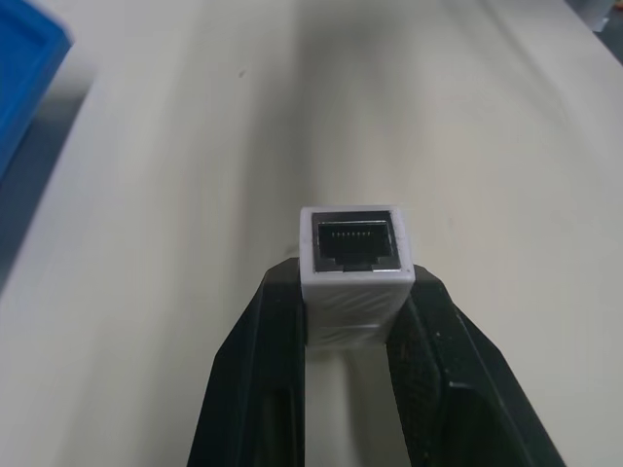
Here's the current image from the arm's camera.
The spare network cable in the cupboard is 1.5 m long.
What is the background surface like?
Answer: Plain, pale and smooth
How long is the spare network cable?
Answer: 1.5 m
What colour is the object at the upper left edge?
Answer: Blue
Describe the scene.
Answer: Two dark gripper fingers reach in from the bottom of the view, with a small pale block between their tips that has a socket with metal contacts in its face. Behind it is a plain, light surface that is out of focus. Part of another object shows at the left edge.
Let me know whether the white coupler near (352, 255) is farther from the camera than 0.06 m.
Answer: Yes
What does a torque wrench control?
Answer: How tightly a fastener is turned
